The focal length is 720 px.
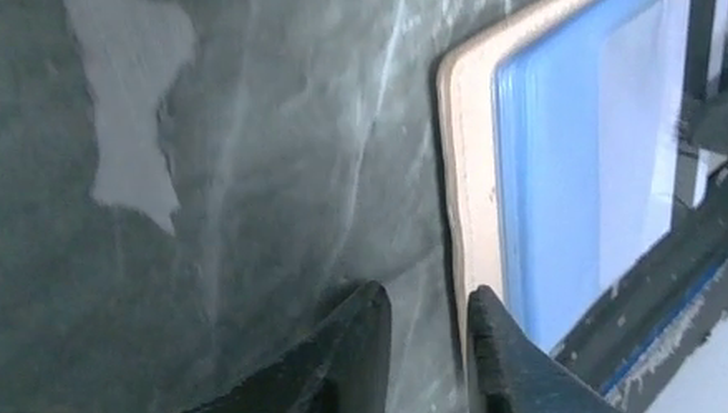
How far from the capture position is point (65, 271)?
4.07 inches

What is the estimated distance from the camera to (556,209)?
0.570 feet

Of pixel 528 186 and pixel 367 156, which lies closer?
pixel 367 156

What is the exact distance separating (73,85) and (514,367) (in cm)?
6.7

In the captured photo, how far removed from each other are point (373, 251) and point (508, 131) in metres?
0.038

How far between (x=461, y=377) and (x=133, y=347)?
0.103 meters

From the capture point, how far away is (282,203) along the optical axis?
0.409ft

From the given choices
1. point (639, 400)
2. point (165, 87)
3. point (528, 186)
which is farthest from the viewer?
point (639, 400)

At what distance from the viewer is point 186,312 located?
4.74 inches

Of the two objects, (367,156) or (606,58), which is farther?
(606,58)

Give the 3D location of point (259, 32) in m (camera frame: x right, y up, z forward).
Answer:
(-0.015, 0.026, 0.108)

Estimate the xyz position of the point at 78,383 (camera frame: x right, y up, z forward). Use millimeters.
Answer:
(-42, -26, 112)

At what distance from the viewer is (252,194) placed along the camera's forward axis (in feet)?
0.392

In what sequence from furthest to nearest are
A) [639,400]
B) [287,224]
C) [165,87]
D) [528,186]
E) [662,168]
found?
1. [639,400]
2. [662,168]
3. [528,186]
4. [287,224]
5. [165,87]

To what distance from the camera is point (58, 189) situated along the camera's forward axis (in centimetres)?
9.8

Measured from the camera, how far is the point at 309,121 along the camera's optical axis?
122 millimetres

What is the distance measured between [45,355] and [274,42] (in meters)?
0.056

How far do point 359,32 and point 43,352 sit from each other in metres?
0.068

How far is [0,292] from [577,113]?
0.123 m

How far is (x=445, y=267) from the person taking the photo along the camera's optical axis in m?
0.167

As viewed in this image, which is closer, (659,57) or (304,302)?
(304,302)

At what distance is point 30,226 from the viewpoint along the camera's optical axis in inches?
3.84

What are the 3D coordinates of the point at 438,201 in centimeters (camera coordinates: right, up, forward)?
(1.7, 0.1, 15.5)
